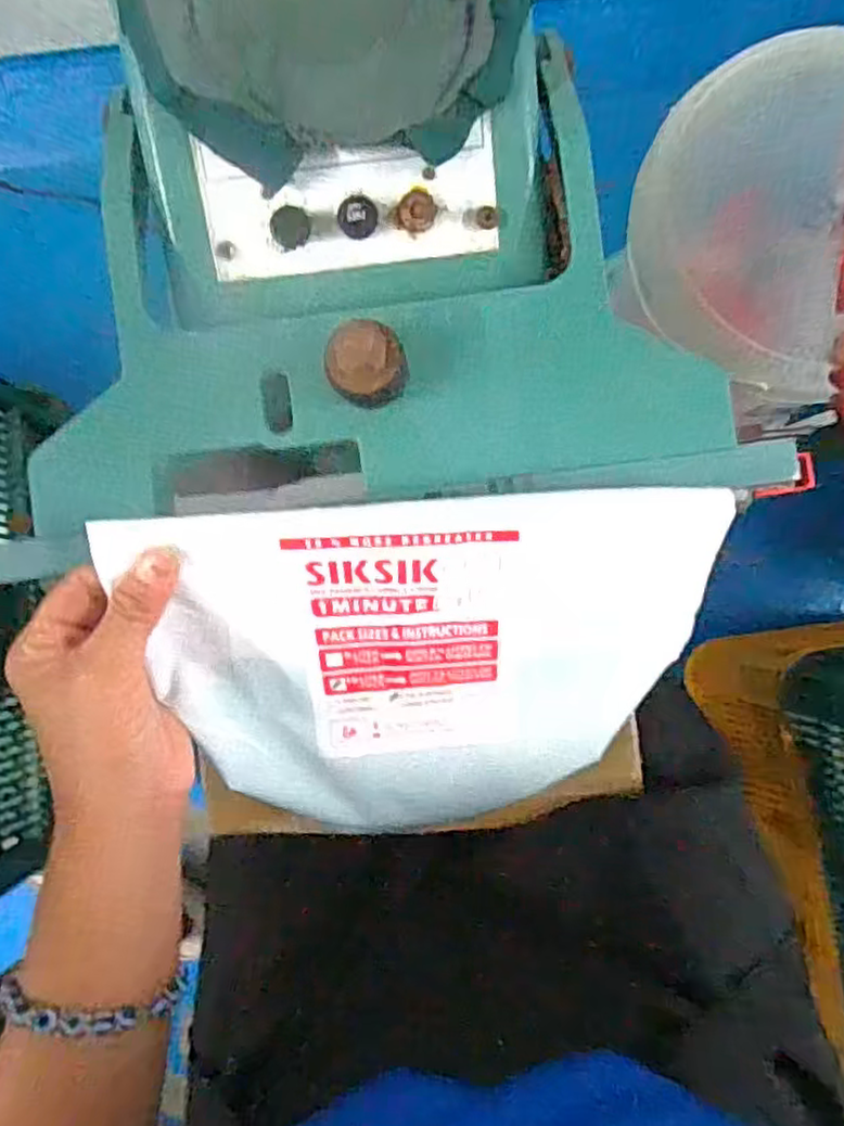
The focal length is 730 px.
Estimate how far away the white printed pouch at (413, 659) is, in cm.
33.9
